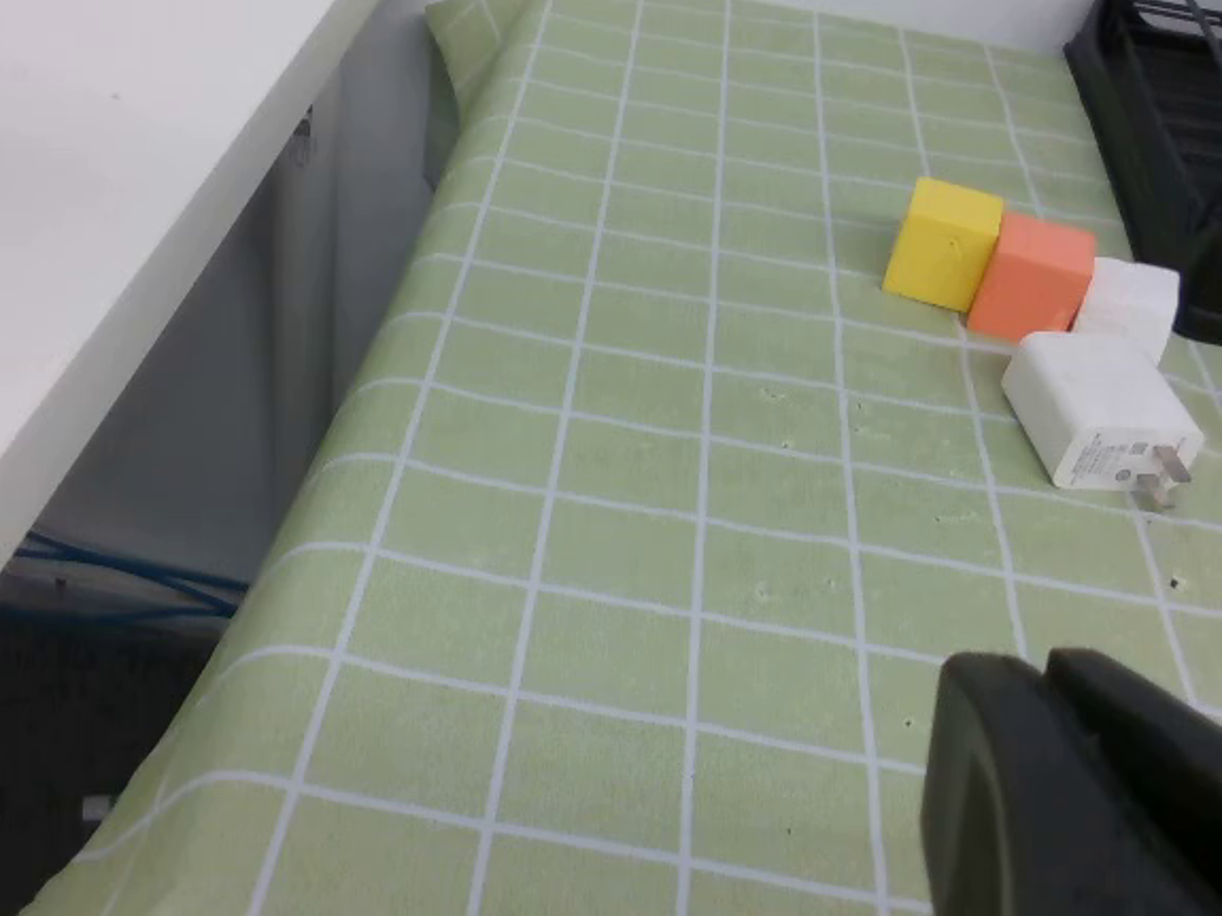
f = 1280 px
The wider of the yellow toy and the white charger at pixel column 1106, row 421 in real life is the white charger.
Relative to the white charger at pixel column 1106, row 421, the yellow toy at pixel column 951, row 230 is, in the camera's directions, 2.7 centimetres left, 7.3 centimetres up and 7.0 centimetres forward.
